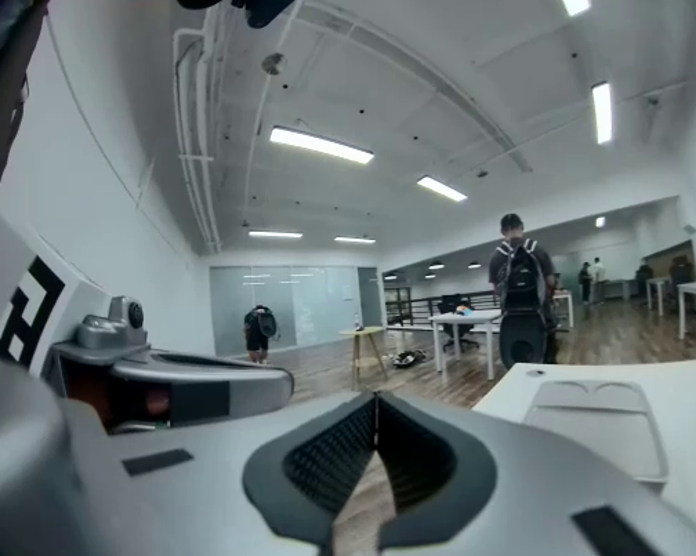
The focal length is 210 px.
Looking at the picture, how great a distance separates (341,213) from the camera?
5.74 m

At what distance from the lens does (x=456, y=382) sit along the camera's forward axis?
6.599ft

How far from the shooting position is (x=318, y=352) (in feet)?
15.52

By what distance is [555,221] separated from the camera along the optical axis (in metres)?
2.77

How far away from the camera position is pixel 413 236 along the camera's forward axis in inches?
223.68

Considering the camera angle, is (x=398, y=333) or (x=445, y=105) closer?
(x=445, y=105)

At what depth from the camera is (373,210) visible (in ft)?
18.49

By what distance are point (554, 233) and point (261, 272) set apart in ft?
24.16

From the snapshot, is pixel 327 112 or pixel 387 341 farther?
pixel 387 341

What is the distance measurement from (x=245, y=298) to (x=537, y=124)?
6992 mm

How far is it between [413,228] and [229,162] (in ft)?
15.26

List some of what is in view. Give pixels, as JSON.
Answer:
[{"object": "container", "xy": [597, 421]}]

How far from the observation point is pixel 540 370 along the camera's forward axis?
46.1 cm

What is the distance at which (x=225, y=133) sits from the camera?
2.66 m

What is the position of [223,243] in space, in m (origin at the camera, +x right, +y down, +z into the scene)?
(-3.193, -0.891, 5.026)

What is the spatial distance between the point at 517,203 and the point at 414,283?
11.811 feet

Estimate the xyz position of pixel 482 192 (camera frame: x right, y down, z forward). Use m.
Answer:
(3.011, -2.023, 4.001)
